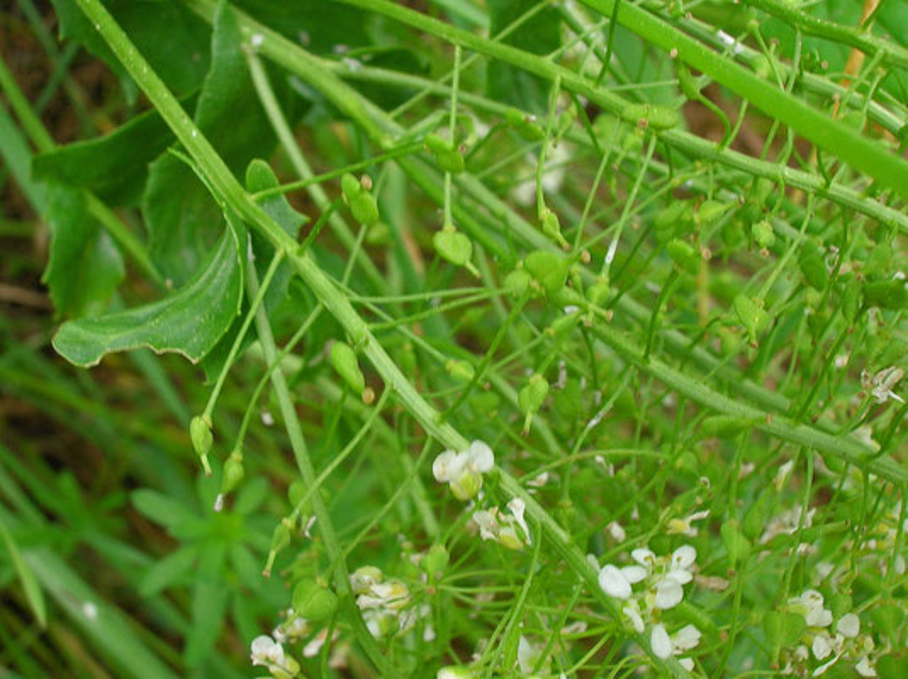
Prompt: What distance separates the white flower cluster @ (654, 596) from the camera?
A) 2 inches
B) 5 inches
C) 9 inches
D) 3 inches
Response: B)

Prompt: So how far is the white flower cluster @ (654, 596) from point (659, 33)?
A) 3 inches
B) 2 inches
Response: B)

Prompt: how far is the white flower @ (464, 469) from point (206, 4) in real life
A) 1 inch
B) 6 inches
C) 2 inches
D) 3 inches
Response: D)

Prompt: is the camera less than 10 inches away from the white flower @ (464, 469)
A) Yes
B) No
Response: A)

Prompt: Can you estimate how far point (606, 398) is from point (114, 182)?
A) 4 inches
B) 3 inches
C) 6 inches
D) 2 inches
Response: B)

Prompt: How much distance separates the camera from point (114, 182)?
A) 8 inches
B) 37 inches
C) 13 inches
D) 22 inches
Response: A)

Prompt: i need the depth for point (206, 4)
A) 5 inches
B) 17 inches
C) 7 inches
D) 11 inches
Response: C)

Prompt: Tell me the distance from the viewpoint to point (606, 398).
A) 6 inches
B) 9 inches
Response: A)

